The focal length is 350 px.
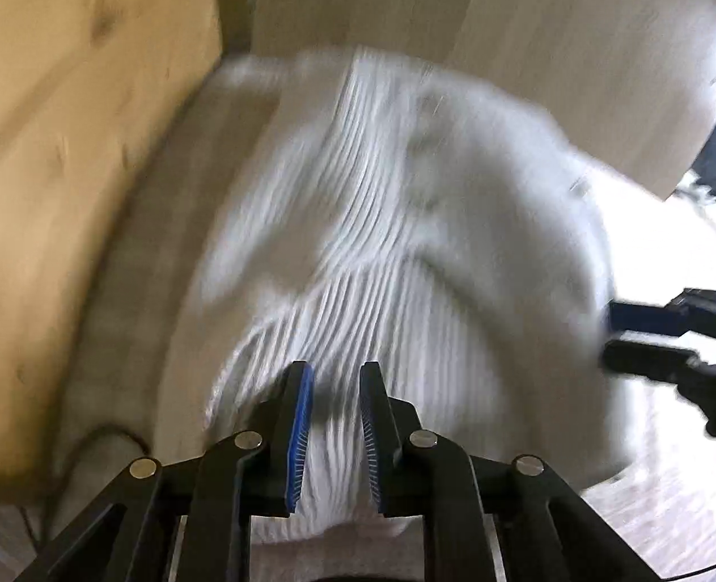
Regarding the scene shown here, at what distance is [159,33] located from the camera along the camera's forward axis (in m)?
0.157

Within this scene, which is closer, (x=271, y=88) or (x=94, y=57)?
(x=94, y=57)

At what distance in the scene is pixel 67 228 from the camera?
0.433 feet

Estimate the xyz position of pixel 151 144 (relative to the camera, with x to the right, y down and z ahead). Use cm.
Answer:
(-13.6, -9.6, 18.7)

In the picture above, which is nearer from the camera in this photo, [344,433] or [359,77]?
[344,433]

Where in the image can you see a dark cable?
(358, 581)

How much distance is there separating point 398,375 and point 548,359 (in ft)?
0.230

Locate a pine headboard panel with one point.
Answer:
[30,180]

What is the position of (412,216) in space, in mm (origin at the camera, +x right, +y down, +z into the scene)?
(23, -31, 144)

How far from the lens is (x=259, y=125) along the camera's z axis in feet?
0.676

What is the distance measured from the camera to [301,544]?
116mm

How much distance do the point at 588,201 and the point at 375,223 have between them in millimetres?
136

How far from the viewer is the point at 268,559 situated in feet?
0.363

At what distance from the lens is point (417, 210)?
14.6 cm

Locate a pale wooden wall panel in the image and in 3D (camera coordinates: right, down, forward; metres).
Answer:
(511, 10), at (0.126, -0.218, 0.188)

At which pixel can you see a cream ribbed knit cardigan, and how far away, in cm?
(398, 237), 13.8 cm

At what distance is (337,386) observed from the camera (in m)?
0.112

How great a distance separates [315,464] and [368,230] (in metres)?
0.087

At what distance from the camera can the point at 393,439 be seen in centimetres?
7.9

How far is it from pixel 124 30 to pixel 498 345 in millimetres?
264

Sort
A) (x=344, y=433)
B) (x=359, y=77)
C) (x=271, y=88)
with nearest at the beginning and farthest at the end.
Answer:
1. (x=344, y=433)
2. (x=359, y=77)
3. (x=271, y=88)
